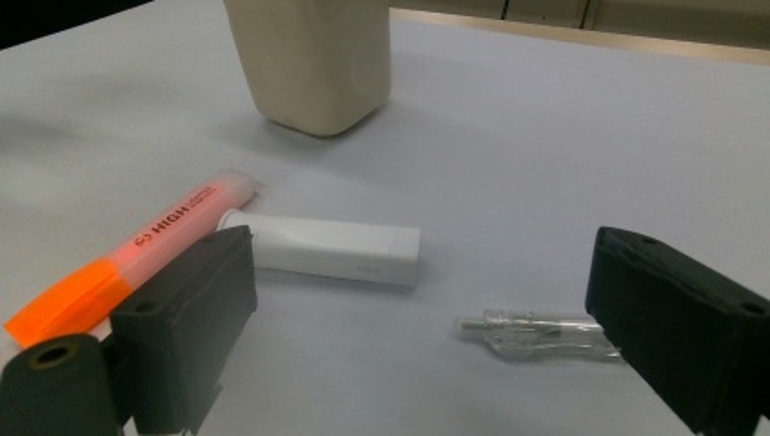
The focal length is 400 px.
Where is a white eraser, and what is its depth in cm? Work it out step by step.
Pixel: (333, 249)
Edge pixels: (316, 273), (321, 220)
Size in pixels = sqrt((321 - 316)^2 + (273 - 220)^2) = 53 px
Real size ≈ 2.3 cm
Depth = focal length * real size / size in pixels = 400 * 2.3 / 53 = 17.4 cm
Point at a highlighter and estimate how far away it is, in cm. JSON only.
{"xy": [68, 309], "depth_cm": 15.7}
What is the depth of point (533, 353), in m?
0.147
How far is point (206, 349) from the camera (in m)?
0.070
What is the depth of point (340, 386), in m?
0.142
